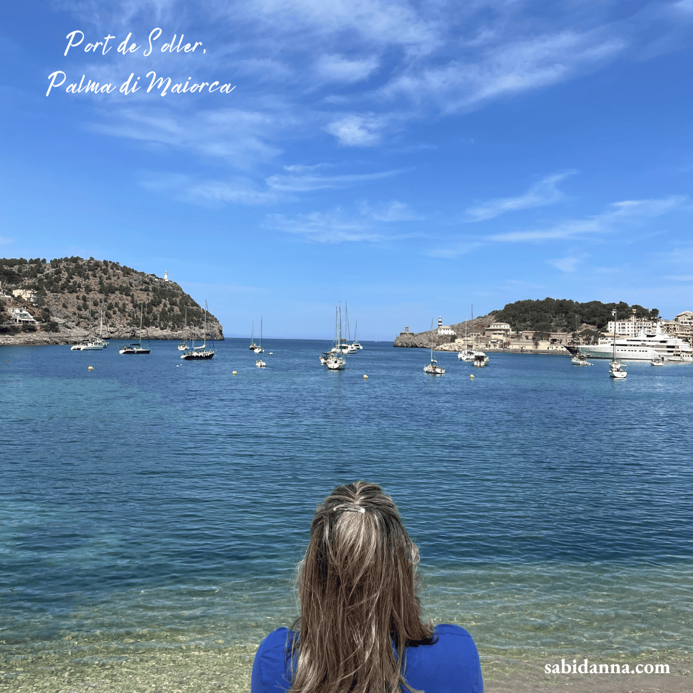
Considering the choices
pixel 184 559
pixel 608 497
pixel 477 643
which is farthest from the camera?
pixel 608 497

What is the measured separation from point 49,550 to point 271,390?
1724 inches

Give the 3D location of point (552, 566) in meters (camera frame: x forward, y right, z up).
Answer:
(11.90, 4.44, -4.76)

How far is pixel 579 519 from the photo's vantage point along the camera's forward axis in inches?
615

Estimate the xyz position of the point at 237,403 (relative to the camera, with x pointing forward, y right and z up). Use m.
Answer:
(43.47, -8.58, -4.53)

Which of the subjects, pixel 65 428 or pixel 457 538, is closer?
pixel 457 538

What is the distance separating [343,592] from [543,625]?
8493 mm

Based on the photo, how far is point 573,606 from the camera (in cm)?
985

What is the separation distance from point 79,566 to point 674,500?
17.3 m

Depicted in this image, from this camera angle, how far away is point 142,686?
7.13 meters

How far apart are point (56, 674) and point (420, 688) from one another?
7436 millimetres

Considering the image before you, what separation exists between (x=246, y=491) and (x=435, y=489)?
624 centimetres

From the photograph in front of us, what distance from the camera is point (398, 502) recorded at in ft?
55.3

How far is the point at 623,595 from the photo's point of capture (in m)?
10.4

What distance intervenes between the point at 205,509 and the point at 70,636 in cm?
724

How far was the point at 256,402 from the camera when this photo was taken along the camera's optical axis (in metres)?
45.1

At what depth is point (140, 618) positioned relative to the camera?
916cm

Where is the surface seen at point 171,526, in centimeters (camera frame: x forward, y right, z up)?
(1423, -453, -465)

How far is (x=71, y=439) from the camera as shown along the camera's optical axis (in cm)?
2633

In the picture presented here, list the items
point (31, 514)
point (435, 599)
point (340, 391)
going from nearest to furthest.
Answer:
1. point (435, 599)
2. point (31, 514)
3. point (340, 391)

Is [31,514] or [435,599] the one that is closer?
[435,599]

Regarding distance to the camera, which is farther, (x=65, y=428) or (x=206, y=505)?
(x=65, y=428)

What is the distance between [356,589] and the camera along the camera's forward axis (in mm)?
2100
